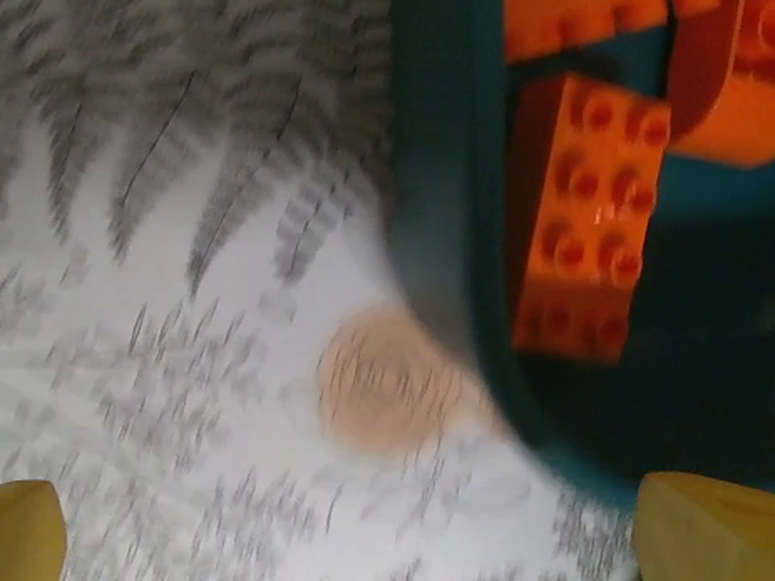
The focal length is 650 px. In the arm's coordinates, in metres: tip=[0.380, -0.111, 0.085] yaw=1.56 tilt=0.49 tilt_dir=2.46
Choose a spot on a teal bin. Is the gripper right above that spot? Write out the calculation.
Teal bin: at (737, 384)
Spot straight below the gripper: (258, 390)
Gap right in the image ≈ 0.119 m
Gap up in the image ≈ -0.003 m
Image right, in the arm's axes = (cos(yaw), sin(yaw)) = (cos(1.56), sin(1.56)) = (0.011, 1.000)
Image up, in the arm's axes = (-sin(yaw), cos(yaw)) = (-1.000, 0.011)
Move = gap right × image right + gap up × image up = 0.119 × (0.011, 1.000) + (-0.003) × (-1.000, 0.011) = (0.004, 0.119) m
Target = tip + move = (0.380, -0.111) + (0.004, 0.119) = (0.384, 0.008) m
Distance to move = √(0.004² + 0.119²) = 0.119 m
Lined up (within 0.02 m)? 0.119 ≥ 0.02, so no
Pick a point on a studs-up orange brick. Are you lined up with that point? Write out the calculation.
Studs-up orange brick: at (588, 141)
Spot straight below the gripper: (258, 390)
Gap right in the image ≈ 0.073 m
Gap up in the image ≈ 0.058 m
Image right, in the arm's axes = (cos(yaw), sin(yaw)) = (cos(1.56), sin(1.56)) = (0.011, 1.000)
Image up, in the arm's axes = (-sin(yaw), cos(yaw)) = (-1.000, 0.011)
Move = gap right × image right + gap up × image up = 0.073 × (0.011, 1.000) + 0.058 × (-1.000, 0.011) = (-0.057, 0.074) m
Target = tip + move = (0.380, -0.111) + (-0.057, 0.074) = (0.323, -0.037) m
Distance to move = √((-0.057)² + 0.074²) = 0.093 m
Lined up (within 0.02 m)? 0.093 ≥ 0.02, so no
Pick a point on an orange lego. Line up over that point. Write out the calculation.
Orange lego: at (749, 57)
Spot straight below the gripper: (258, 390)
Gap right in the image ≈ 0.120 m
Gap up in the image ≈ 0.079 m
Image right, in the arm's axes = (cos(yaw), sin(yaw)) = (cos(1.56), sin(1.56)) = (0.011, 1.000)
Image up, in the arm's axes = (-sin(yaw), cos(yaw)) = (-1.000, 0.011)
Move = gap right × image right + gap up × image up = 0.120 × (0.011, 1.000) + 0.079 × (-1.000, 0.011) = (-0.078, 0.121) m
Target = tip + move = (0.380, -0.111) + (-0.078, 0.121) = (0.302, 0.010) m
Distance to move = √((-0.078)² + 0.121²) = 0.144 m
Lined up before moving (within 0.02 m)? 0.144 ≥ 0.02, so no
